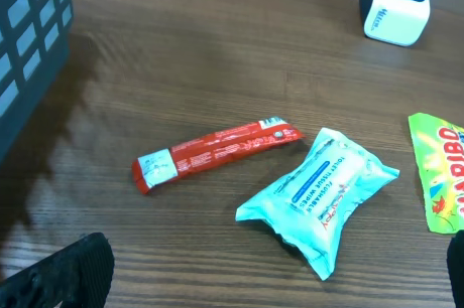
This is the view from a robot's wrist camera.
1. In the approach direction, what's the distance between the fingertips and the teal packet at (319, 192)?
I'd say 13.6 cm.
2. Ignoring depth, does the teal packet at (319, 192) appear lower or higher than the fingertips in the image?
The teal packet at (319, 192) is higher in the image.
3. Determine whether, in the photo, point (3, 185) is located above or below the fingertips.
In the photo, point (3, 185) is above the fingertips.
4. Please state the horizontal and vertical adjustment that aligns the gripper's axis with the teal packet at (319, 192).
Shift 2.9 cm right and 8.0 cm down.
